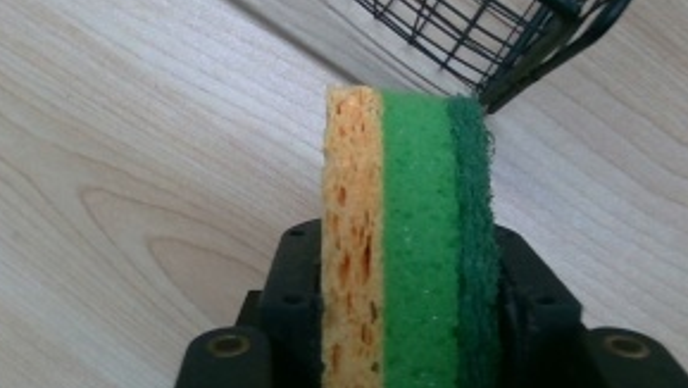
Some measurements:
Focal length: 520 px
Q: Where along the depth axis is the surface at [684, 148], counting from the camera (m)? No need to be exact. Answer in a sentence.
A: The surface at [684, 148] lies at roughly 0.17 m from the camera.
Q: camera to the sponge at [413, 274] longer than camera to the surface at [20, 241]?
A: no
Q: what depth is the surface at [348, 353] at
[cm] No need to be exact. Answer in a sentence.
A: From where the picture was taken, the surface at [348, 353] is about 7 cm away.
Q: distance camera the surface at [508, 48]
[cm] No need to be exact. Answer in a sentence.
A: From the lens, the surface at [508, 48] is about 17 cm away.
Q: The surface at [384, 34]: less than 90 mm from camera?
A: no
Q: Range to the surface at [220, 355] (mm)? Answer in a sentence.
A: Looking through the camera, the surface at [220, 355] is about 68 mm away.
